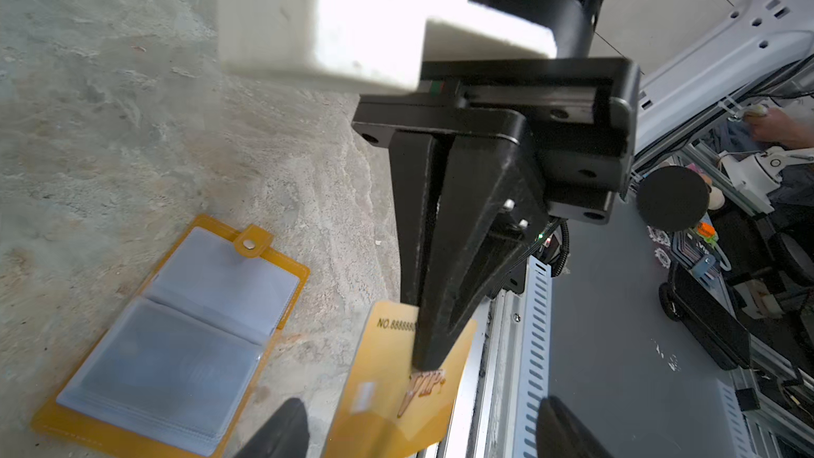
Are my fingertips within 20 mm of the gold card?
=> no
